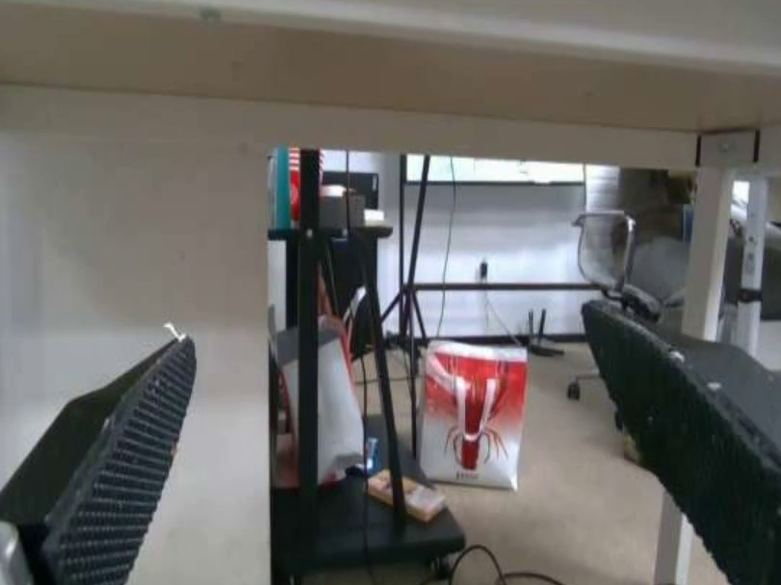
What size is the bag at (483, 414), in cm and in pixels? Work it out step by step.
Physical span ≈ 28.6 cm
Edges: (422, 410), (522, 418)
Span in the image = √((522 − 422)² + (418 − 410)²) = 100 px
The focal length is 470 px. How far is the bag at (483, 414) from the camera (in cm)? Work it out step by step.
Depth = focal length × physical span / span in the image = 470 × 28.6 / 100 = 134.4 cm
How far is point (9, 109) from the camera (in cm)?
59.6
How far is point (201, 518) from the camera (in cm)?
82.0
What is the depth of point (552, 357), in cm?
289.1
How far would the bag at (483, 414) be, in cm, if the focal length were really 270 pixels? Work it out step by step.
Depth = focal length × physical span / span in the image = 270 × 28.6 / 100 = 77.2 cm
